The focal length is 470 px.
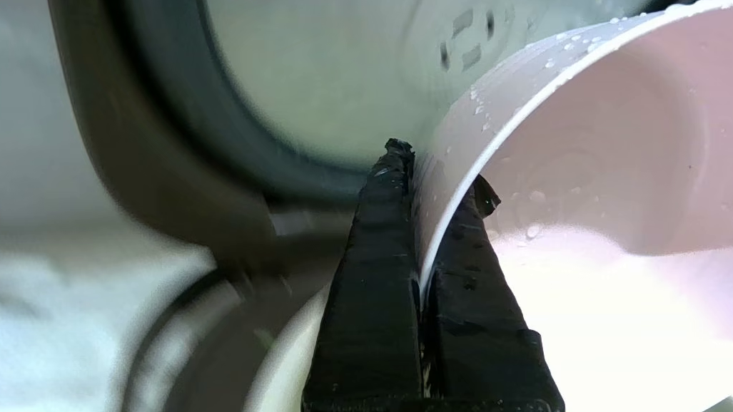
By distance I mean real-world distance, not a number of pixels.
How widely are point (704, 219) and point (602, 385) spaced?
7.2cm

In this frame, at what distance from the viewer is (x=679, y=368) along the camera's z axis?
0.552ft

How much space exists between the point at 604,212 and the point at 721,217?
0.039 meters

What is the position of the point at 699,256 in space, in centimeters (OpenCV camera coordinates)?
(12.4, 1.9, 17.3)

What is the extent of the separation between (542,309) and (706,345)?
0.056 metres

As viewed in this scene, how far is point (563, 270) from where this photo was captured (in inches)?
7.21

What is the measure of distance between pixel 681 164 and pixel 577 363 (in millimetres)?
84

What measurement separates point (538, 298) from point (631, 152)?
64mm

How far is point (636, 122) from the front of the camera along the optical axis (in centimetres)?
15.7

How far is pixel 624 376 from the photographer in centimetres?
17.4

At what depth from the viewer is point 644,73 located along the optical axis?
14.6 centimetres

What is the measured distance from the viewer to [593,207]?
0.569ft

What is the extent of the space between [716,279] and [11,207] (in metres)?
0.443

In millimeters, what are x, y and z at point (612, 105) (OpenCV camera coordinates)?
(81, -33, 153)

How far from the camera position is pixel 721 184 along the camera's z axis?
6.44 inches

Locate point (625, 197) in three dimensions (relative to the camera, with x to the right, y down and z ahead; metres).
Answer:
(0.096, -0.003, 0.173)

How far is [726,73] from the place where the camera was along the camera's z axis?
0.452ft

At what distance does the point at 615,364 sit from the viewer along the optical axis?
17.7 centimetres
